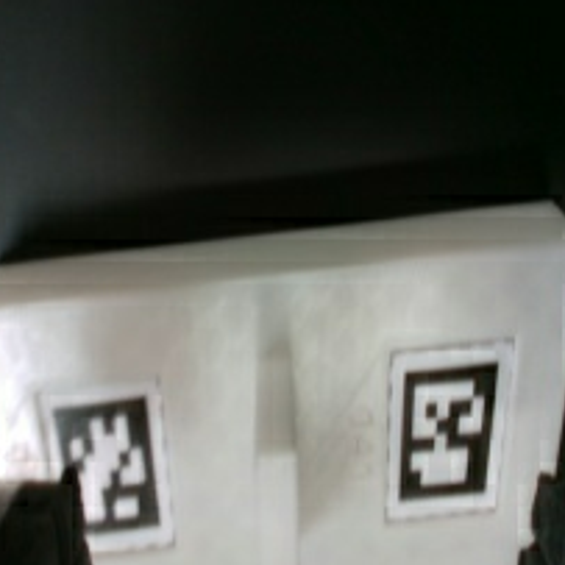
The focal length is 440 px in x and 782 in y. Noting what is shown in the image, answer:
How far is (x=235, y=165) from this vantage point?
95 millimetres

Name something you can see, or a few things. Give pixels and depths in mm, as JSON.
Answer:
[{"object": "block", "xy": [282, 349], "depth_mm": 92}]

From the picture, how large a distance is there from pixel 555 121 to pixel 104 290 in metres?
0.097

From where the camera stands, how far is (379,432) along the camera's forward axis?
0.321 ft

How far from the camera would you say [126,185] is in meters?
0.095

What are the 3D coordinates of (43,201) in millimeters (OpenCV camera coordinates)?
(-52, -10, 95)

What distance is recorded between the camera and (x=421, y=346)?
9.3 centimetres

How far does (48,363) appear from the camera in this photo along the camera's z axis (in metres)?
0.091

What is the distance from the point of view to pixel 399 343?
9.3 centimetres

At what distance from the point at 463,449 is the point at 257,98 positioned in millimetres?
63

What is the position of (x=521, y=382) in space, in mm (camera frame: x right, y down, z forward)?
(52, 12, 96)

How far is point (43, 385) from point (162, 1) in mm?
51

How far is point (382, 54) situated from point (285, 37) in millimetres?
20

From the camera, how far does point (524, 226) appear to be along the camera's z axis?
0.306 ft

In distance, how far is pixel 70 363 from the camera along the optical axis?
0.299 feet
